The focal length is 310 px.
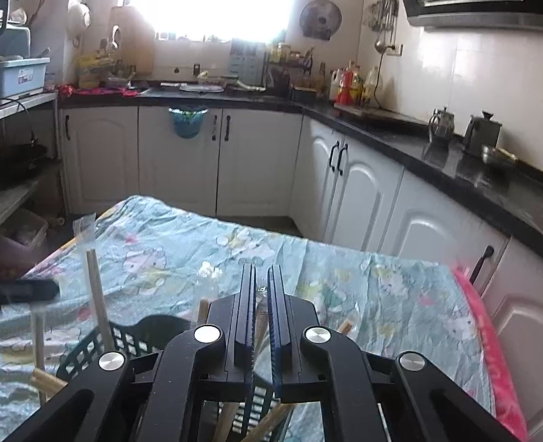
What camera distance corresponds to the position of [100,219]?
58.3 centimetres

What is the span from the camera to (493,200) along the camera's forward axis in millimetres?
494

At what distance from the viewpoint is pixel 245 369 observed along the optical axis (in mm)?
74

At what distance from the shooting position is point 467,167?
719 mm

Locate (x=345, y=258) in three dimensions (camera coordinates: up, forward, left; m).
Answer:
(-0.074, 0.580, -0.144)

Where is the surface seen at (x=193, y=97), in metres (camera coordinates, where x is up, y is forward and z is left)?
(0.580, 1.325, 0.369)

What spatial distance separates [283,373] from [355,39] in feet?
7.380

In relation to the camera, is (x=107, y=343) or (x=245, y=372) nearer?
(x=245, y=372)

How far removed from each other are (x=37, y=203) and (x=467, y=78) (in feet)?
7.116

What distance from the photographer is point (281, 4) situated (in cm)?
166.0

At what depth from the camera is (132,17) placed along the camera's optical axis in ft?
4.739

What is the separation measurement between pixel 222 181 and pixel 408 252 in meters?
1.041

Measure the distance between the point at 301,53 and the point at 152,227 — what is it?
5.605 feet

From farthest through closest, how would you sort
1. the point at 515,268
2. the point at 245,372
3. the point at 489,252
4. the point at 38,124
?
the point at 38,124
the point at 489,252
the point at 515,268
the point at 245,372

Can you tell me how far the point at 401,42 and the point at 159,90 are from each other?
1.405 m

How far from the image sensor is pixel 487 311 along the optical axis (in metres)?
0.506

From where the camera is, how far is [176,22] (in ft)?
5.239

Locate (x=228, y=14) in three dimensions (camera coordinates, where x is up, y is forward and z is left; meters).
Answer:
(1.334, 1.652, 0.270)

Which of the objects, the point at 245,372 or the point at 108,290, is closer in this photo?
the point at 245,372

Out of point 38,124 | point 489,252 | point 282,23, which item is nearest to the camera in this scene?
point 489,252

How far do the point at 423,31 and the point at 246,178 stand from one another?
1.275 meters

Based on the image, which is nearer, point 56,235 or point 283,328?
point 283,328

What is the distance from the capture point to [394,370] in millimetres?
69
